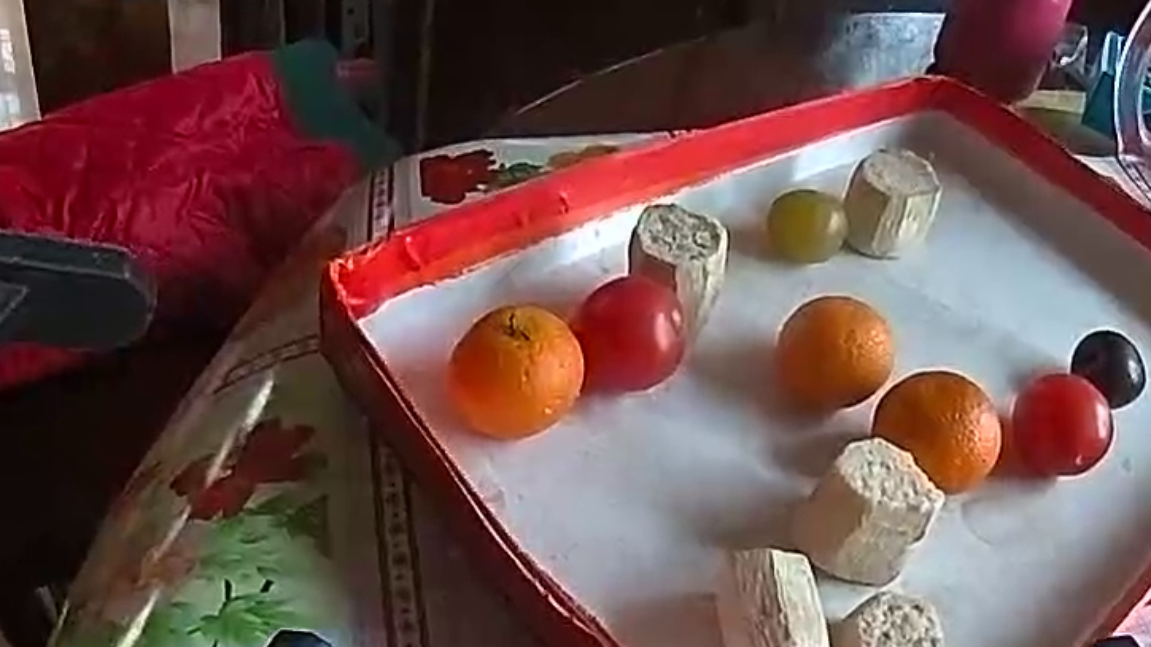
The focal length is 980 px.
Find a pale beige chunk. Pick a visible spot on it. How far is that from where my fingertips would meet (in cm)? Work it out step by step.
Where the fingertips would meet: pixel (707, 642), depth ≈ 12.9 cm
Pale beige chunk: pixel (873, 509), depth ≈ 22.8 cm
Ahead = object depth − fingertip depth = 22.8 − 12.9 = 9.9 cm
Right of the fingertips ≈ 4.0 cm
Down from the fingertips ≈ -0.4 cm
Total distance = √(ahead² + right² + down²) = √(9.9² + 4.0² + (-0.4)²) = 10.7 cm
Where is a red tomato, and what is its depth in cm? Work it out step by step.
Pixel: (635, 321)
Opposite edges: (616, 278), (645, 388)
Span in pixels = √((645 − 616)² + (388 − 278)²) = 114 px
True span ≈ 3.1 cm
Distance = focal length × true span ÷ span in pixels = 980 × 3.1 ÷ 114 = 26.6 cm
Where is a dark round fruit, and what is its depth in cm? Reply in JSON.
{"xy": [1102, 358], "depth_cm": 30.9}
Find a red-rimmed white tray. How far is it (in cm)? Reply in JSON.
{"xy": [598, 523], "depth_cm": 24.5}
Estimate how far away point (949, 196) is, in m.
0.397
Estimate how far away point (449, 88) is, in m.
1.319
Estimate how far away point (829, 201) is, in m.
0.333
